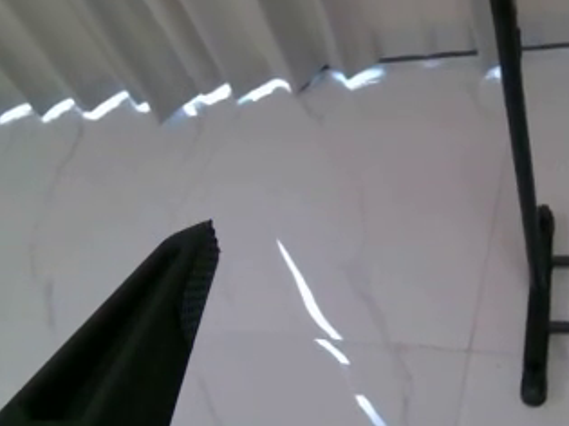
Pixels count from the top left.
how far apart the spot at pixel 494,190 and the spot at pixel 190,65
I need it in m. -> About 0.97 m apart.
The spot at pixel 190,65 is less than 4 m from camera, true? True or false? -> True.
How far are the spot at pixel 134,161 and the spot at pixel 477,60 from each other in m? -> Best guess: 0.97 m.
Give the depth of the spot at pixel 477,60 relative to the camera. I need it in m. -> Its depth is about 1.48 m.
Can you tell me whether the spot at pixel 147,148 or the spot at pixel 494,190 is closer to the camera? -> The spot at pixel 494,190, I think.
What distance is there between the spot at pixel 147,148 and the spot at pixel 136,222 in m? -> About 0.30 m apart.
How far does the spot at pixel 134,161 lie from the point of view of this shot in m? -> 1.73 m or so.
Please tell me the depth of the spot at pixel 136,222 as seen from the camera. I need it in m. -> Around 1.54 m.
